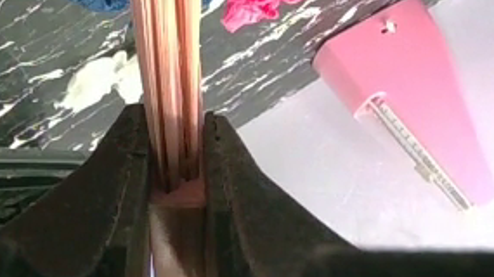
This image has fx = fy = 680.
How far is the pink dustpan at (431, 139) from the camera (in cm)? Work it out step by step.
Physical size ≈ 18.7 cm
Edge pixels: (361, 22), (471, 205)
Size in the image = √((471 − 361)² + (205 − 22)²) = 214 px
Depth = focal length × physical size ÷ size in the image = 680 × 18.7 ÷ 214 = 59.4 cm
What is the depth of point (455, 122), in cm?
60.9
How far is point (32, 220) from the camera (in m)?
0.083
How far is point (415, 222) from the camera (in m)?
0.733
